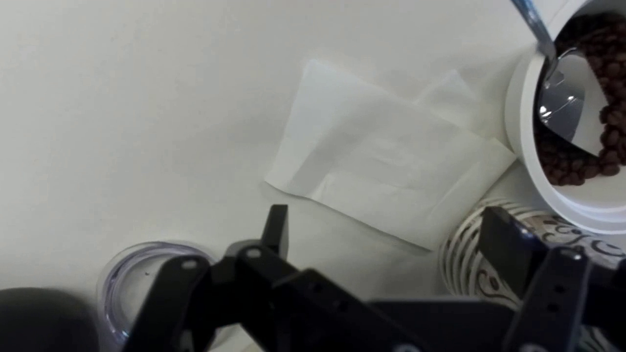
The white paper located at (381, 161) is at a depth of 9.6 in.
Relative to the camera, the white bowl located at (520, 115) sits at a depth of 7.5 in.
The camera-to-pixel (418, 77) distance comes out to 9.4 in.
